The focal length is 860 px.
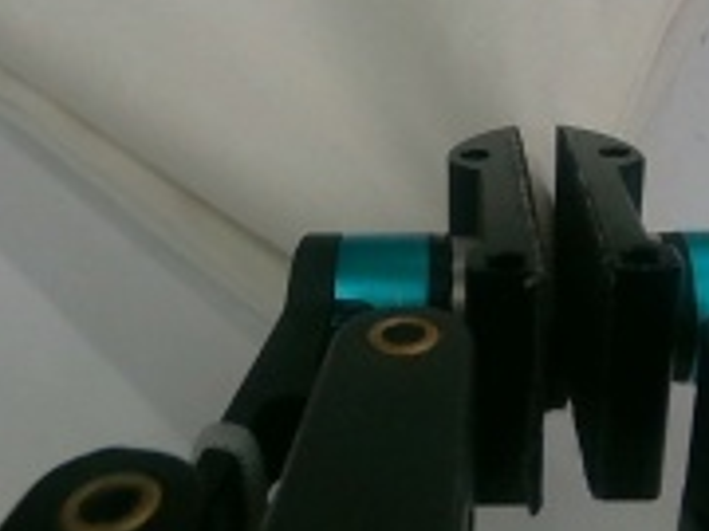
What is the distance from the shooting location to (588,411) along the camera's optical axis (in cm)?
8.6

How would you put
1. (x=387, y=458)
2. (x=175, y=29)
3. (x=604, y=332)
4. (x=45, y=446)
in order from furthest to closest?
(x=175, y=29) → (x=45, y=446) → (x=604, y=332) → (x=387, y=458)

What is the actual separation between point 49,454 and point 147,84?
0.07m

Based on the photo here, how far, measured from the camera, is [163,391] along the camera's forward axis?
13.9cm

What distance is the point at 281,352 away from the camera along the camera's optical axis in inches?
3.16

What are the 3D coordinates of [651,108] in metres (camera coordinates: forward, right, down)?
(0.157, 0.057, -0.030)

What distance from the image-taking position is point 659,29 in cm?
15.3

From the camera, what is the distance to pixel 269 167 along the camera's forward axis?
14.2 cm

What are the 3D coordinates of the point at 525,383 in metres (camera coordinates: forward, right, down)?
(0.082, 0.017, 0.011)

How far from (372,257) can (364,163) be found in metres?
0.06

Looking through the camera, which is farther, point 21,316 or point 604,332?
point 21,316

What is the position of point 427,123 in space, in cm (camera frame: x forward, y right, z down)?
(14.5, 1.3, -2.4)

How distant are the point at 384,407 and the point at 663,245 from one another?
0.03m

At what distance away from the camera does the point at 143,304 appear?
0.15 meters

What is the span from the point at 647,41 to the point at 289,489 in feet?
0.41

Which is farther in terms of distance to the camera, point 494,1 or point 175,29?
point 175,29

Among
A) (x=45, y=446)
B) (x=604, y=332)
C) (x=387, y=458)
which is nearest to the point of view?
(x=387, y=458)

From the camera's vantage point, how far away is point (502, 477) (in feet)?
0.28

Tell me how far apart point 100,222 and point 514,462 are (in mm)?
97

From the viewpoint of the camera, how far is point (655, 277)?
0.08 meters

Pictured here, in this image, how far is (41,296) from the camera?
0.493 ft

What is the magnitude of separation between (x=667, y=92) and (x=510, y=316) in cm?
10.3

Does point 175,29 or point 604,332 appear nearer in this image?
point 604,332
